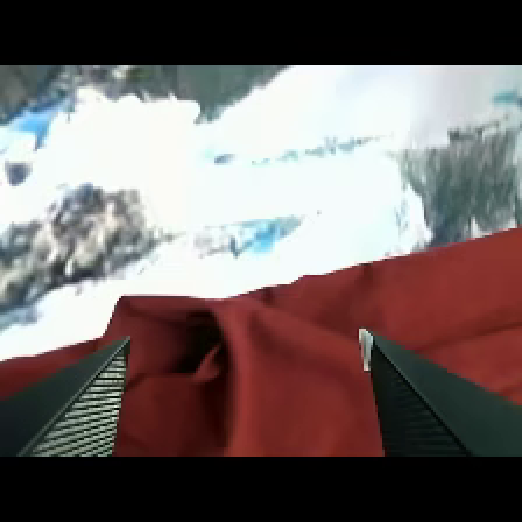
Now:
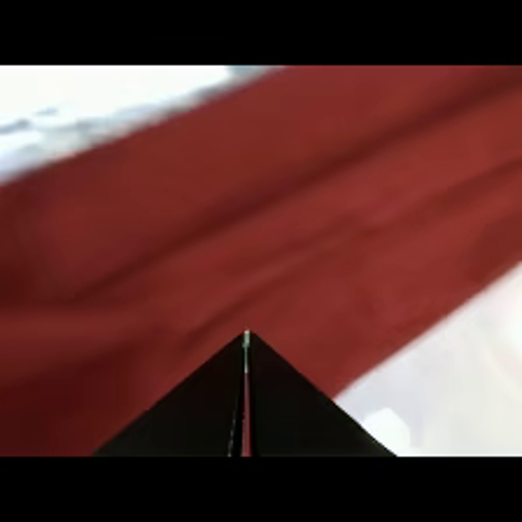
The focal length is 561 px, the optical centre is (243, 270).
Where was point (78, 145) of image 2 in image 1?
[393, 252]
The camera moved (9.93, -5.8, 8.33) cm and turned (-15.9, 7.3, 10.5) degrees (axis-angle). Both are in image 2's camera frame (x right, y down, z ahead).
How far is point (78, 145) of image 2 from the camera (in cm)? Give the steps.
In image 1: (393, 252)
Lens distortion: small
Corrected for the turn = (393, 252) rotated by (15.9, -7.3, -10.5) degrees = (304, 72)
Parallax in x = 304 - 78 = 226 px
Pixels from centre = 304 - 243 = 61 px
Depth = (focal length * move right - pixels from centre * move ahead) / parallax = (561 * 9.93 - 61 * 8.33) / 226 = (5570.73 - 508.13) / 226 = 5062.6 / 226 = 22.4 cm
